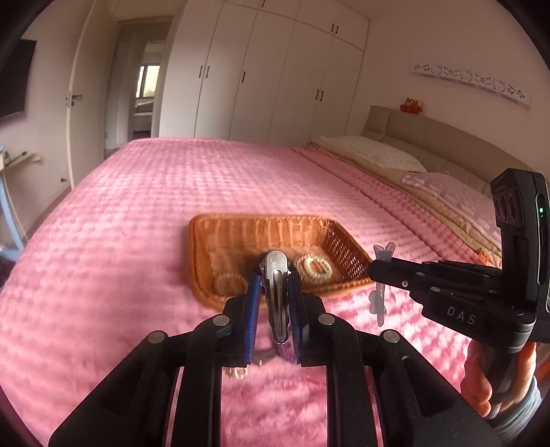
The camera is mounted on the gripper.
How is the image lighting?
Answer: The room is softly and fairly evenly lit, with a slight pinkish tint.
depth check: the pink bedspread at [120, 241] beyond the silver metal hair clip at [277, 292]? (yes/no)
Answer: Yes.
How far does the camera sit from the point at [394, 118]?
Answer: 1.47 meters.
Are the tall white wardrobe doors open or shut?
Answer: The wardrobe doors are shut.
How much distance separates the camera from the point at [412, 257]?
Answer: 0.51 meters.
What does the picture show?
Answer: A black gripper holds a shiny silver item over a bed with a pink cover, where a brown woven basket sits, while a hand grips another black device at the right.
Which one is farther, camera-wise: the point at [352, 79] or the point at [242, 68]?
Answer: The point at [352, 79].
